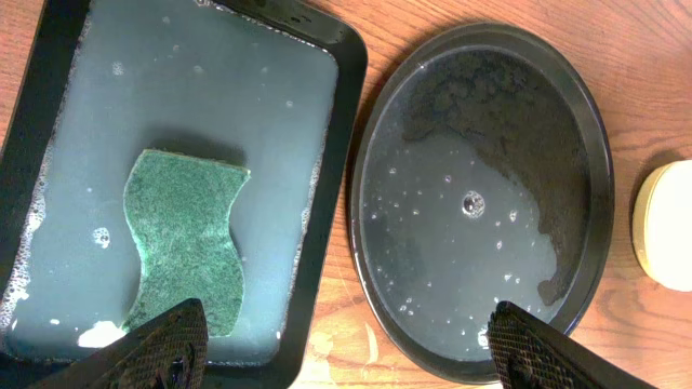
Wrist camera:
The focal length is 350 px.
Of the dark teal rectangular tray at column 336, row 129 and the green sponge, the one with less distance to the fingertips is the green sponge.
